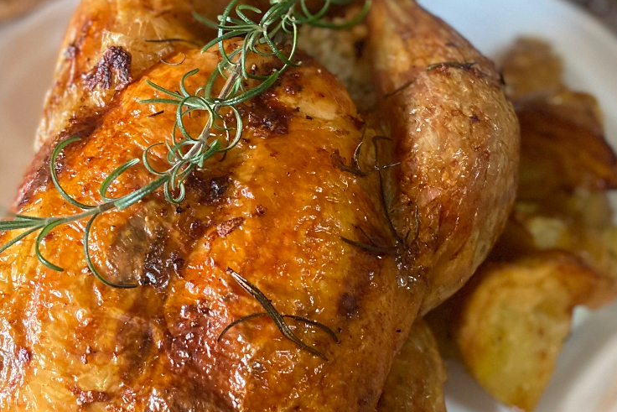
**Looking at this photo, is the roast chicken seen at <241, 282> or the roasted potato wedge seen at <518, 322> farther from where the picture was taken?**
roasted potato wedge

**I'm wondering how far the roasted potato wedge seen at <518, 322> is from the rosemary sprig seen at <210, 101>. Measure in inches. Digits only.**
4.9

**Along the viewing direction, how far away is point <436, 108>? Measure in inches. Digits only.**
15.7

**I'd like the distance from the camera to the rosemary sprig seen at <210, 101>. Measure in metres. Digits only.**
0.378

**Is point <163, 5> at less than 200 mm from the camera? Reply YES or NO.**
NO.

